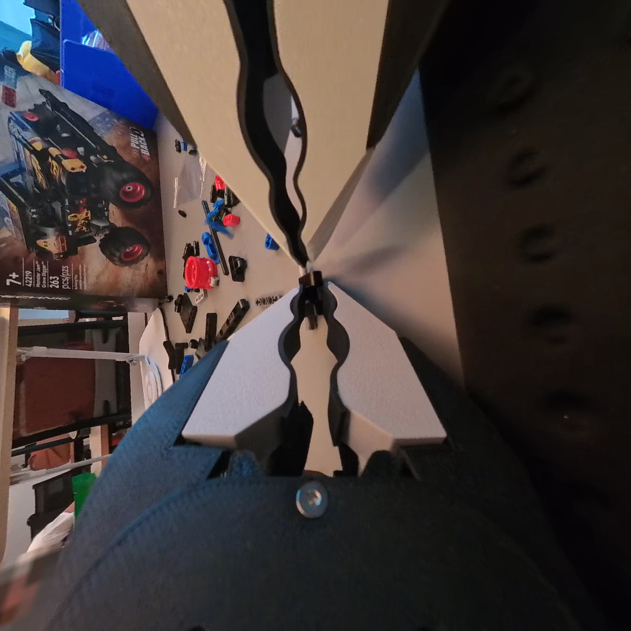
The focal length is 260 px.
- lens-to-spot at column 611, row 74 distance: 6 centimeters
- deeper object, the spot at column 529, row 292 vs the spot at column 0, row 241: the spot at column 0, row 241
- depth reading for the spot at column 22, row 59: 261 centimeters
- d(the spot at column 529, row 292, the spot at column 22, row 59): 464 centimeters
- the spot at column 554, row 460 distance to camera: 7 centimeters
